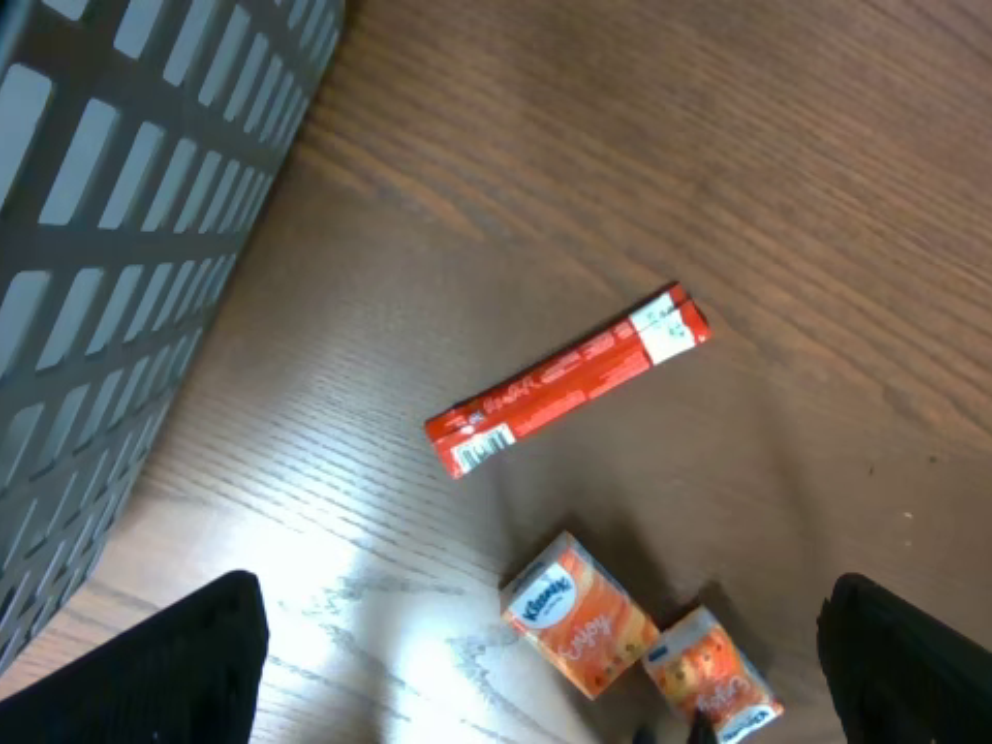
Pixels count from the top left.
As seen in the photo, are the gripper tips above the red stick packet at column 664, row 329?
no
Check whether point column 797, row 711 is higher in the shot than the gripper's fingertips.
no
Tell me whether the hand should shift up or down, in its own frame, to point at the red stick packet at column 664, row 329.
down
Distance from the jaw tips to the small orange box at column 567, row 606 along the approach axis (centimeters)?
19.4
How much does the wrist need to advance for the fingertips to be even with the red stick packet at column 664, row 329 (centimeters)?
26.1
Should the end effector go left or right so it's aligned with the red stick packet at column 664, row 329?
right
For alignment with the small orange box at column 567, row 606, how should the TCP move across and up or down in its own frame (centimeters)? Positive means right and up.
(1.6, -19.6)
